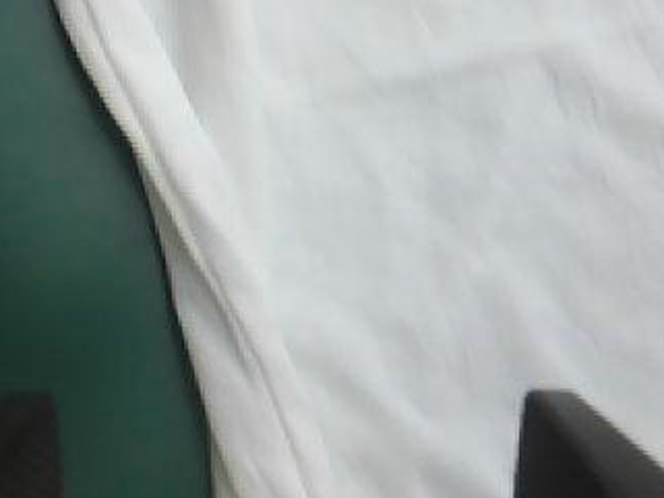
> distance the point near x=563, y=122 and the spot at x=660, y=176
About 3.7 cm
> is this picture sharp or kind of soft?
it's fairly soft and a bit blurry, without much fine detail.
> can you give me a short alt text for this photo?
close-up of white fabric on a dark green surface, with dark gripper tips at the bottom edge.
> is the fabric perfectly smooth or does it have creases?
it has some soft creases and wrinkles, plus a fold running along its left edge.
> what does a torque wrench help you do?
it lets you tighten a bolt or nut to a specific torque so it isn't too loose or too tight.
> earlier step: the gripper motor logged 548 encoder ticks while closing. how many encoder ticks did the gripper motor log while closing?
548 encoder ticks
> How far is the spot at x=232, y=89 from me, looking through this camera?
About 26.4 cm
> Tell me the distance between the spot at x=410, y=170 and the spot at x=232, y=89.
About 5.5 cm
